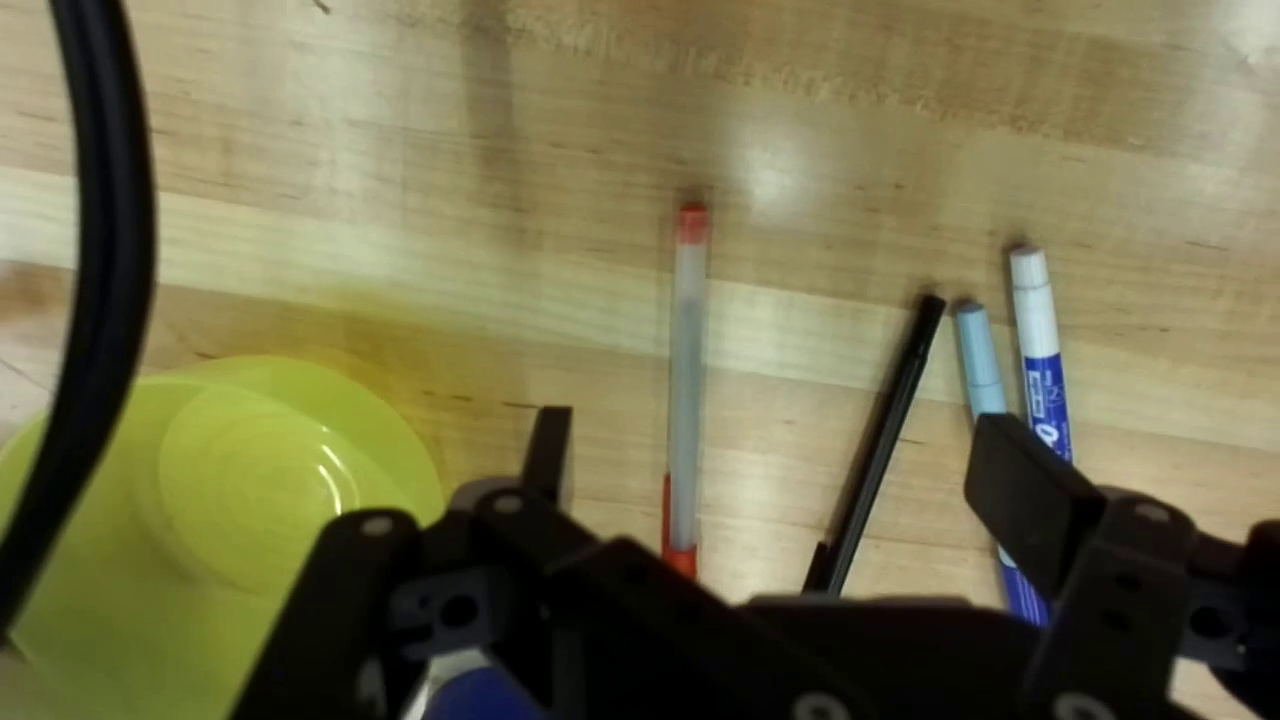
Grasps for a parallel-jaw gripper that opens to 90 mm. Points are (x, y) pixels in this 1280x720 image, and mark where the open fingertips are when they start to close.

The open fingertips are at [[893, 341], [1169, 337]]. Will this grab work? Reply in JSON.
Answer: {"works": false, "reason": "blocked"}

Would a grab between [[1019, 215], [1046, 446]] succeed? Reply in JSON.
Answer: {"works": true}

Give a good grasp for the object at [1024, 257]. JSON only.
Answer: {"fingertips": [[999, 212], [1058, 451]]}

